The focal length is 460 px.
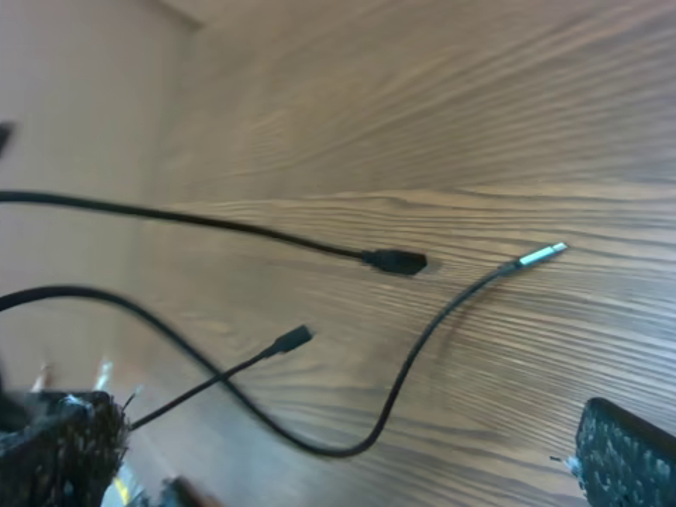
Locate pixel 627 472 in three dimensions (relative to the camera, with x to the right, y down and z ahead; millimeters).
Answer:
(50, 38, 77)

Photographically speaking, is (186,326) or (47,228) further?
(47,228)

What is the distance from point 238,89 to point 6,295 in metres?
0.549

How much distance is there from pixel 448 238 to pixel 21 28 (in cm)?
85.7

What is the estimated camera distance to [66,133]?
0.854 meters

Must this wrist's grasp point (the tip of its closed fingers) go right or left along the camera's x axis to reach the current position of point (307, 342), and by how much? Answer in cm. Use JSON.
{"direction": "left", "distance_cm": 3.3}

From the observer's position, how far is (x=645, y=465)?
72 millimetres

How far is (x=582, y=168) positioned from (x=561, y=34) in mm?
104

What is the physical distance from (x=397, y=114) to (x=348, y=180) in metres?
0.080

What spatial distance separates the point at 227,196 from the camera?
0.659 m

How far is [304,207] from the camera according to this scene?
50.3 centimetres

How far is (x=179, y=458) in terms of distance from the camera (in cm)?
59.9

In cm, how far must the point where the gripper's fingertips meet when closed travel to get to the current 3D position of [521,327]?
22.2

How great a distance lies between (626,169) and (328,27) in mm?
409

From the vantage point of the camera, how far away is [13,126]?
80.5 centimetres

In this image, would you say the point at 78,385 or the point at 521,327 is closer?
the point at 521,327

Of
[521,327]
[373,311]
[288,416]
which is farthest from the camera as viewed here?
[288,416]

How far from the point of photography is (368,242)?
41.2cm

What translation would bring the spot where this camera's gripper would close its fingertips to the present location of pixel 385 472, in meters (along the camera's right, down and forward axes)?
(0.032, 0.131, 0.248)

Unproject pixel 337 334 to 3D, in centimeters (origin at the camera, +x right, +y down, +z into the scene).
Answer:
(0.0, 7.4, 41.8)

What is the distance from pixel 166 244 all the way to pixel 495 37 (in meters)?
0.640

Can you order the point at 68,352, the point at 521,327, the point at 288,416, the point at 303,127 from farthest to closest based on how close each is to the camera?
the point at 68,352
the point at 303,127
the point at 288,416
the point at 521,327

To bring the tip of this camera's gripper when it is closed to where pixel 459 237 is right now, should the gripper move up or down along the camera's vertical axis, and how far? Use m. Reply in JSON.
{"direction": "up", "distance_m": 0.046}

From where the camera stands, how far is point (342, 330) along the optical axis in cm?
41.4

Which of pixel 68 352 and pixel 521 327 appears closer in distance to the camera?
pixel 521 327

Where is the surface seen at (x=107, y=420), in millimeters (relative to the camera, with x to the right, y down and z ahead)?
(-43, 31, 86)

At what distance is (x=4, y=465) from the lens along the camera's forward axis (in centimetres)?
6.6
